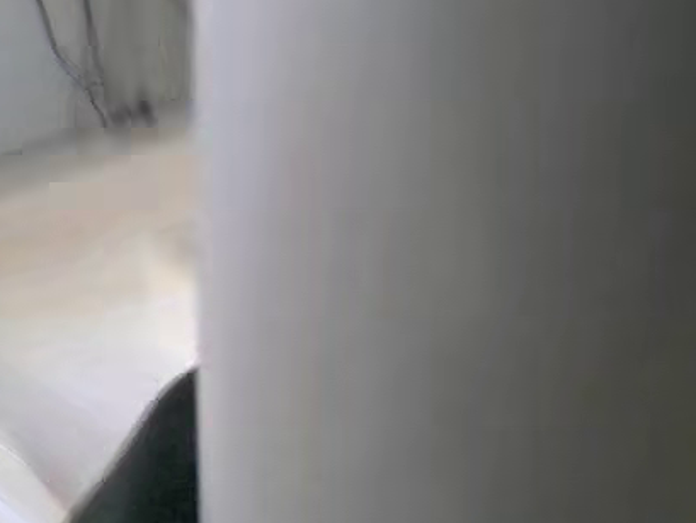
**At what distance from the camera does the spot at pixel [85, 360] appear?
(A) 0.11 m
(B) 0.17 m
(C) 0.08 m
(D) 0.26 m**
(D)

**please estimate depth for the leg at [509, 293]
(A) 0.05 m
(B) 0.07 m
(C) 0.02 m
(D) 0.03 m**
(A)

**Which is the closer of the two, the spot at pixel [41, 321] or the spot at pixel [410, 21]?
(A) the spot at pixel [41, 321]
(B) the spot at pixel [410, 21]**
(B)

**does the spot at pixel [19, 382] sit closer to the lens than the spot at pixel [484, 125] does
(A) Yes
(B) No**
(B)

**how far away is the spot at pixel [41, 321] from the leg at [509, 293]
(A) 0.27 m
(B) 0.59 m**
(A)

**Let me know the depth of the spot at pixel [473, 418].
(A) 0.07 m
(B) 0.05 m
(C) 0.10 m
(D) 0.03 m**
(B)

